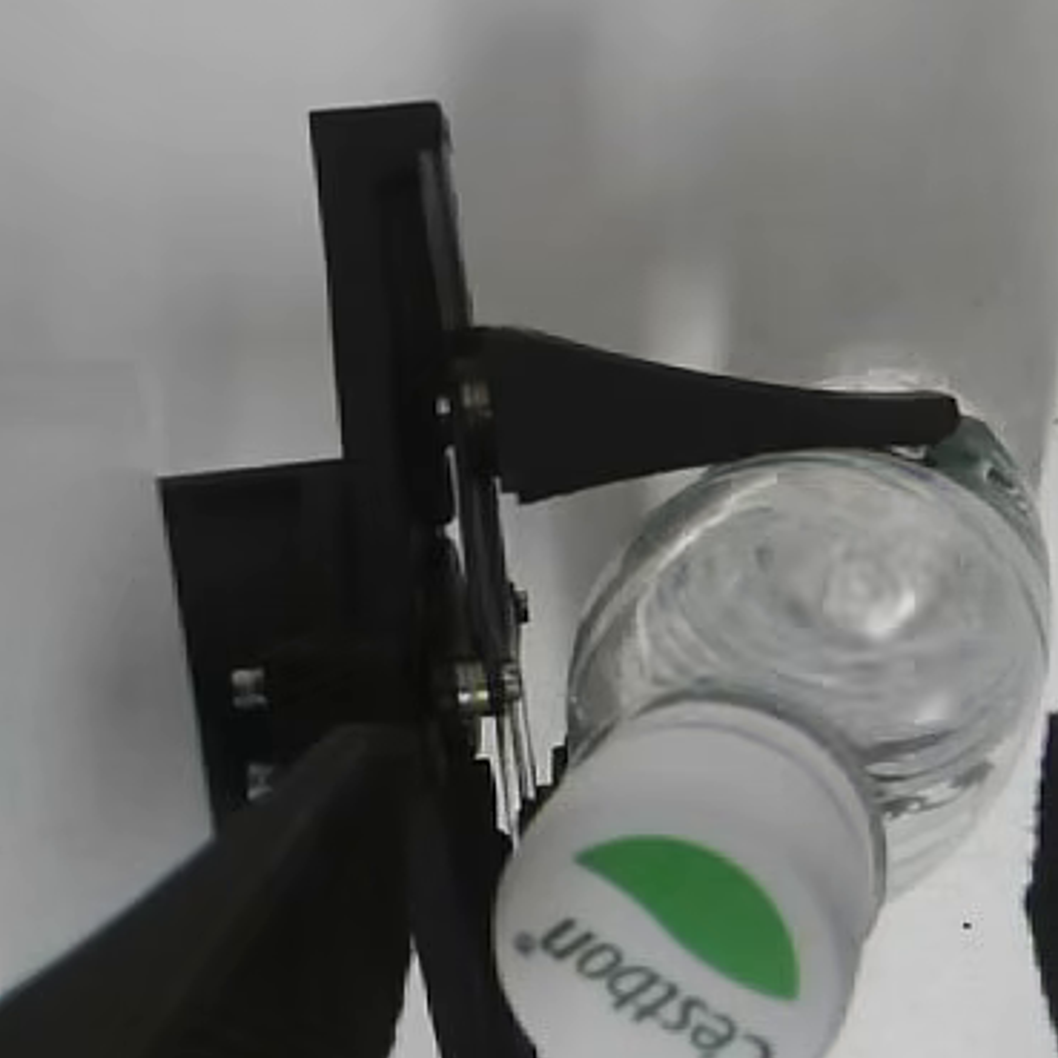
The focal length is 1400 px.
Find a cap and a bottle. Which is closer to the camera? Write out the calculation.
Cap: at (689, 896), depth ≈ 11.5 cm
Bottle: at (809, 660), depth ≈ 17.1 cm
Compare the depths: 11.5 < 17.1
Closer to the camera: cap
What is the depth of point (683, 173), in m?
0.274
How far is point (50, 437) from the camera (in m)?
0.123
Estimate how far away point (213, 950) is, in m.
0.083
